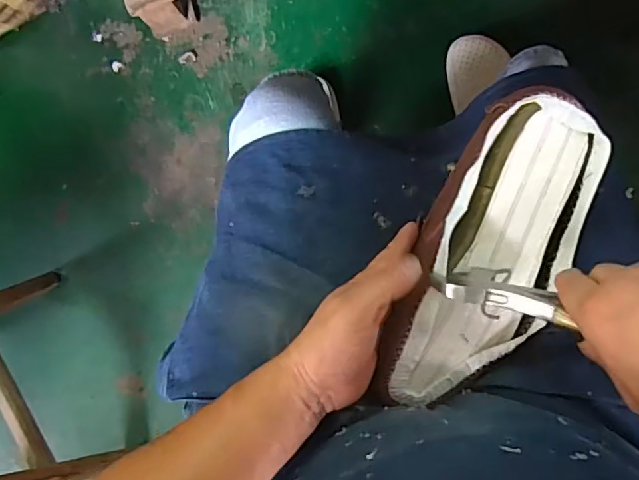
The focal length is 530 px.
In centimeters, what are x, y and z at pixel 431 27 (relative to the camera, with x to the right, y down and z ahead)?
(20.9, -39.8, 99.7)

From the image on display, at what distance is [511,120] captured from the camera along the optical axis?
1.231ft

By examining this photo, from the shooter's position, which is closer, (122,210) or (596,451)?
(596,451)

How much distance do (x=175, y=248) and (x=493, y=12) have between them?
2.456 feet

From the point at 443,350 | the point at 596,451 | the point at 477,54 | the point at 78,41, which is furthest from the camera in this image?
the point at 78,41

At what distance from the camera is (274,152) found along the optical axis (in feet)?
1.552

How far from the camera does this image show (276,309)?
16.87 inches

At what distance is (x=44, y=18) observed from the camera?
113.3 cm

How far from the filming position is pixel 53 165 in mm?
1098

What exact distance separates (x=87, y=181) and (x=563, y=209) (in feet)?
3.163

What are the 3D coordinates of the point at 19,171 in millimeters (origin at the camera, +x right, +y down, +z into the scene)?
(-631, -144, 1109)

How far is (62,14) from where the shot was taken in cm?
112.4

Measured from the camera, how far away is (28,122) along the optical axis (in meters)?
1.099

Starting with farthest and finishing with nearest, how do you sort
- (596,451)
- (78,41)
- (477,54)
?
(78,41) > (477,54) > (596,451)

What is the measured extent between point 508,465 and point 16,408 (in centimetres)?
78.5

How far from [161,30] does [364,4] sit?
40.2 cm

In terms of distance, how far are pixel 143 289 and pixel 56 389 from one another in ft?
0.885

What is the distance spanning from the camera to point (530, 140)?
38.0 centimetres

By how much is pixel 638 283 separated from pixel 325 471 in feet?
0.706

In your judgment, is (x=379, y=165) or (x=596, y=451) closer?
(x=596, y=451)

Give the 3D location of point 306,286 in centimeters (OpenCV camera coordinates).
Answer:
(-1.0, 3.8, 43.6)

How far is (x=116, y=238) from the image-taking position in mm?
1065

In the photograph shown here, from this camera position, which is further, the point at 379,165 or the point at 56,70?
the point at 56,70
